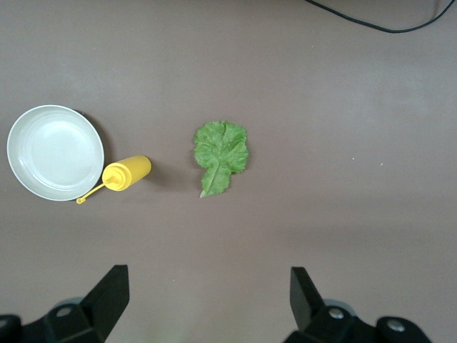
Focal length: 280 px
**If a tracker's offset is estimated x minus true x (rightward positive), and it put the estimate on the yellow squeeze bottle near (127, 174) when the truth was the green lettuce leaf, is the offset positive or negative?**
Negative.

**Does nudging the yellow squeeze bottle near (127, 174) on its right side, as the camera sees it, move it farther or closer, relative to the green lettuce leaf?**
Farther.

